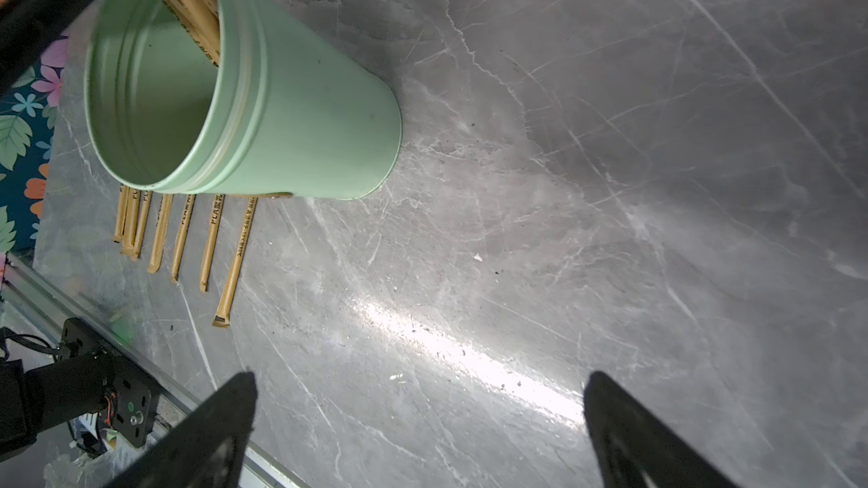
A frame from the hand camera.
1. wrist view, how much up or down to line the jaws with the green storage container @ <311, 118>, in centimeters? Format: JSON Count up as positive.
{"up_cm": 4.6}
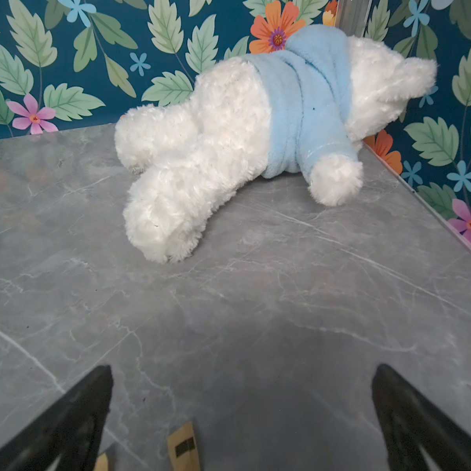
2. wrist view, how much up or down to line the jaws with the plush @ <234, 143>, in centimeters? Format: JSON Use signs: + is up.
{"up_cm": 5.0}
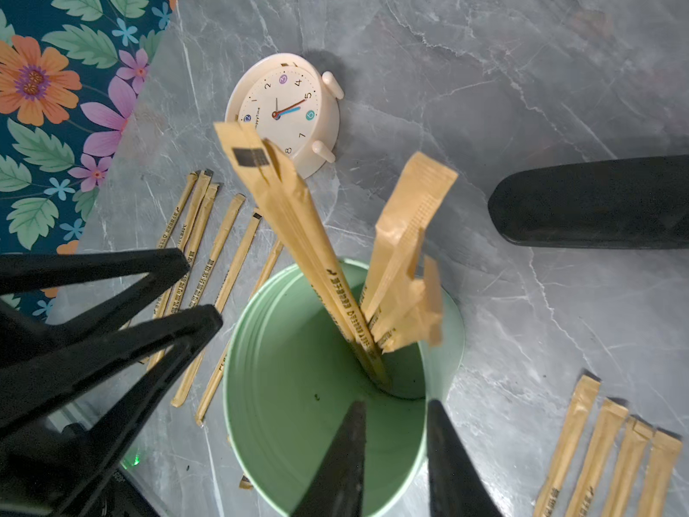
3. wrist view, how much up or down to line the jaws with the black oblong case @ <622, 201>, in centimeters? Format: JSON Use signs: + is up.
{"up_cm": 2.7}
